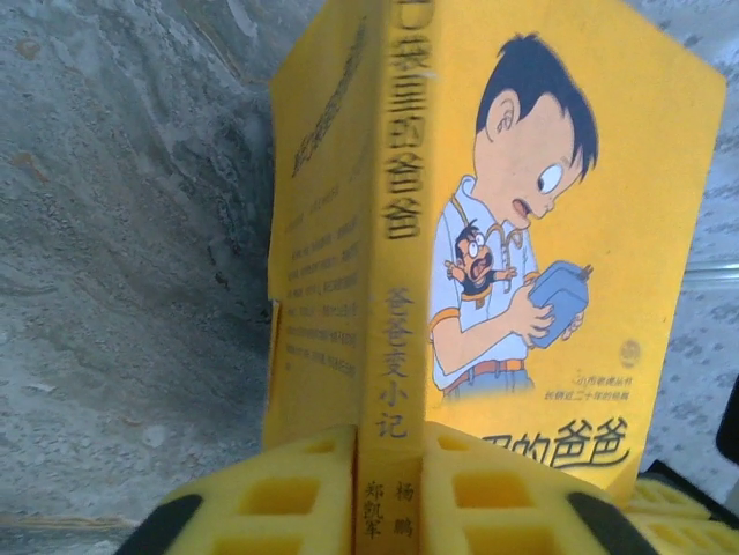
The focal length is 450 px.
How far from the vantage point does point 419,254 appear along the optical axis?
74 millimetres

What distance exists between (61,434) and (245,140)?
0.565 ft

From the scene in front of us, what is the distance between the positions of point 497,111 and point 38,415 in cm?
19.8

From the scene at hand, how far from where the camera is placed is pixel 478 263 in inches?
4.85

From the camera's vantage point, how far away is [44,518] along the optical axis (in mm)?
174

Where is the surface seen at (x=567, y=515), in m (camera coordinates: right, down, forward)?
(0.025, 0.030, 0.057)

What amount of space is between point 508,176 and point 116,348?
179 millimetres

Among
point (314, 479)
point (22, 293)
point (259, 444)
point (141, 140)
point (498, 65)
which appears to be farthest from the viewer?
point (259, 444)

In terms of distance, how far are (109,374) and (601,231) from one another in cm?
20.3

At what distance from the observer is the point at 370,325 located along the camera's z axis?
0.072 metres

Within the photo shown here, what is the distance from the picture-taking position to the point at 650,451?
77.6cm

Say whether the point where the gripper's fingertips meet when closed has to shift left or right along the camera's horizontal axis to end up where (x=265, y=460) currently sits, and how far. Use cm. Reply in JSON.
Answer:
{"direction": "left", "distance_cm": 1.9}

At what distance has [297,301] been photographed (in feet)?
0.516

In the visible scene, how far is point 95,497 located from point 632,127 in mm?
247

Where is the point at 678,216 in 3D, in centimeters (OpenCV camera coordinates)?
(10.6, -2.1, 15.6)

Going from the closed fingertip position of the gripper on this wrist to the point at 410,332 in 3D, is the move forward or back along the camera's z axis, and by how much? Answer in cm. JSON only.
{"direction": "back", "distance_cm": 1.9}

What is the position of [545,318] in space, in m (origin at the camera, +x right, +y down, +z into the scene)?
(0.052, 0.012, 0.138)

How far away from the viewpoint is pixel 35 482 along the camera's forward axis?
0.566ft

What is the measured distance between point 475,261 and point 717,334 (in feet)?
2.839

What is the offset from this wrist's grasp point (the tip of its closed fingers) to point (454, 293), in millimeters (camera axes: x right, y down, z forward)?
(20, -31, 28)

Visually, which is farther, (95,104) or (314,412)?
(95,104)

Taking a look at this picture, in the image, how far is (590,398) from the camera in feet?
0.488

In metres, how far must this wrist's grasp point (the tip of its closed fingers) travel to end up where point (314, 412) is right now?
0.039

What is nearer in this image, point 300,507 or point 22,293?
point 300,507

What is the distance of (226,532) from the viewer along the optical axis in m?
0.057

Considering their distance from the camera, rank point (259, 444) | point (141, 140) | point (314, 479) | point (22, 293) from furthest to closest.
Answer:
1. point (259, 444)
2. point (141, 140)
3. point (22, 293)
4. point (314, 479)

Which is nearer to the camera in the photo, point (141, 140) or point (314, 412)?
point (314, 412)
